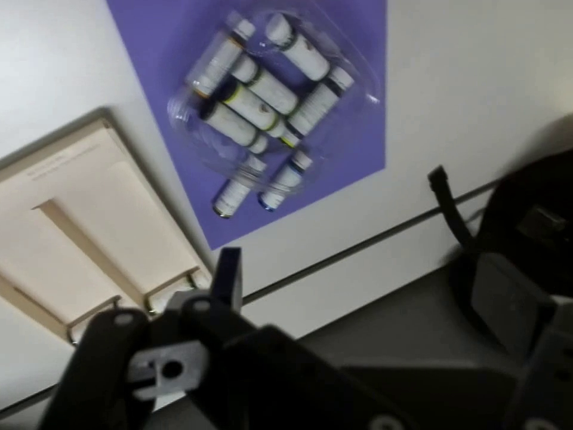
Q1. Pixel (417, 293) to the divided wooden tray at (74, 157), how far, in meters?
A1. approximately 0.653 m

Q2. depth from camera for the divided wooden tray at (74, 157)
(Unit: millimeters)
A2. approximately 375 mm

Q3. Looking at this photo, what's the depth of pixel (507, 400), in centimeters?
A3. approximately 8.5 cm

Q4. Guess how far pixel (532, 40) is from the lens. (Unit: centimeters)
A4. approximately 58.2 cm

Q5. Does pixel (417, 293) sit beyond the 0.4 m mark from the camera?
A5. yes

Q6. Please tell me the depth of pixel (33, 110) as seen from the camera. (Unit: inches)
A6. approximately 14.3 in

